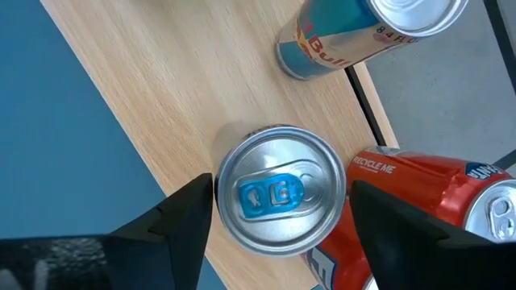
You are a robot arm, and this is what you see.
Q1. how far left-right is the blue-tabbed can at pixel (280,197) relative to the hand
I need it in cm.
A1. Looks like 0.3 cm left.

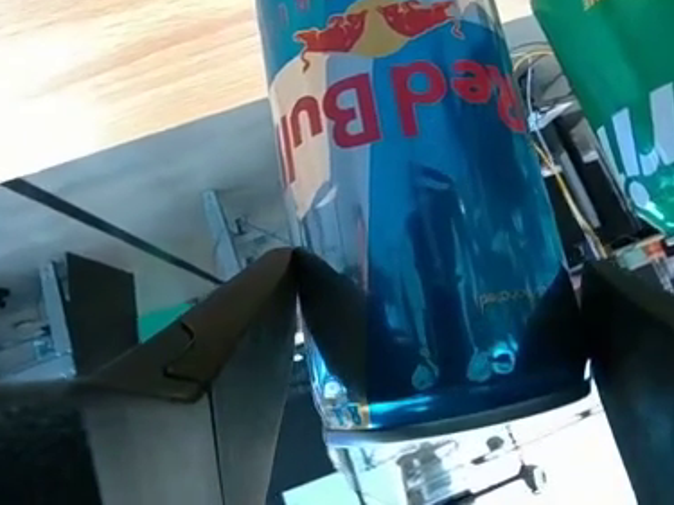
Q2. how far left-right is the green can at pixel (671,58) relative to the hand
I need it in cm.
A2. Looks like 8.6 cm right.

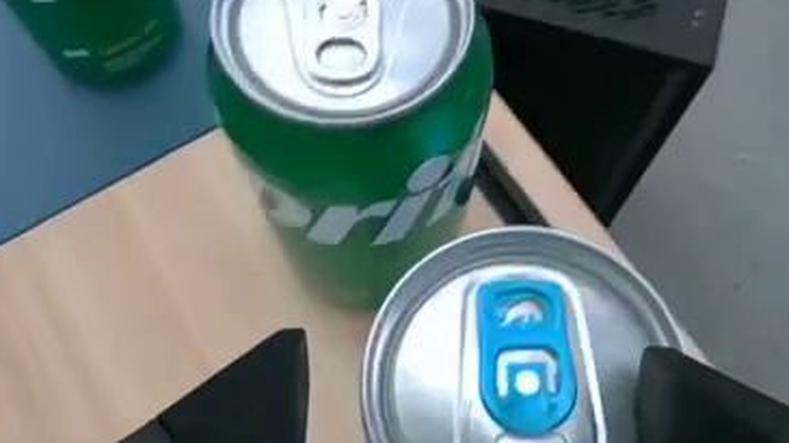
Q3. how far left-right is the green can at pixel (355,81) relative to the hand
I need it in cm.
A3. Looks like 2.6 cm left.

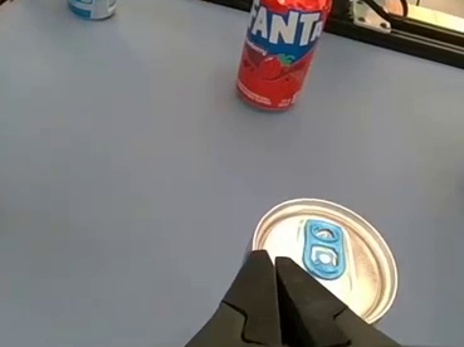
Q4. how far left-right is the blue-tab can at pixel (326,255) relative to the hand
I need it in cm.
A4. Looks like 2.1 cm right.

